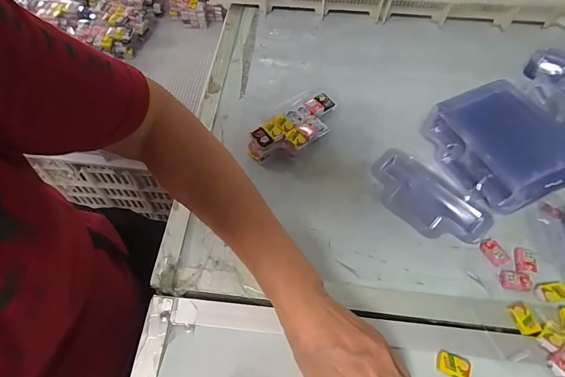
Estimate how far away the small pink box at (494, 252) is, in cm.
37.6
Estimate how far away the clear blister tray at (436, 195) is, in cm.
41.2
